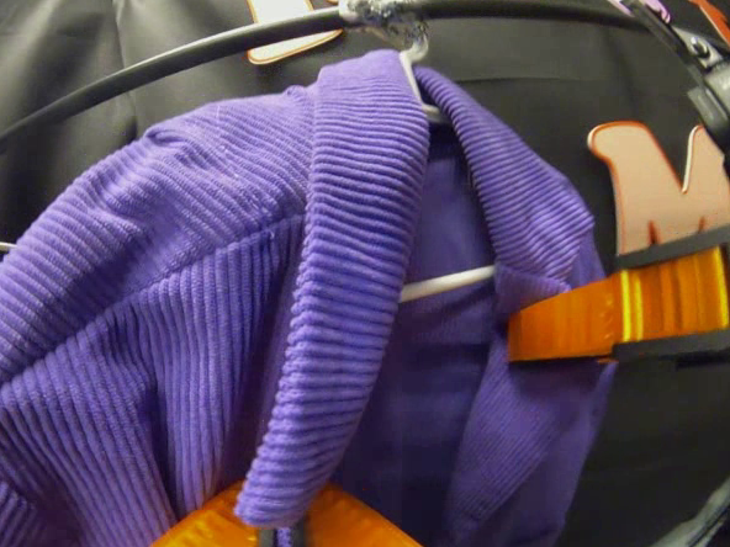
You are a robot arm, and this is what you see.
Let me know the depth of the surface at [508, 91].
Somewhere near 46.7cm.
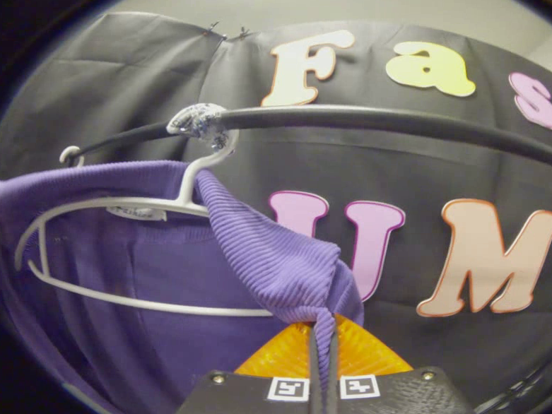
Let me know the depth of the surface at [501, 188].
Somewhere near 28.2cm.
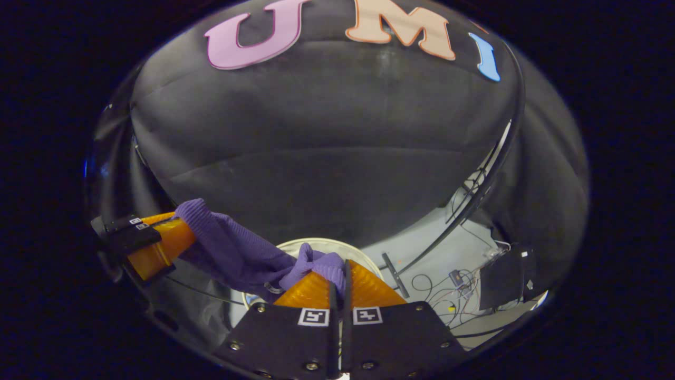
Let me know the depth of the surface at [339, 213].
Somewhere near 65.6cm.
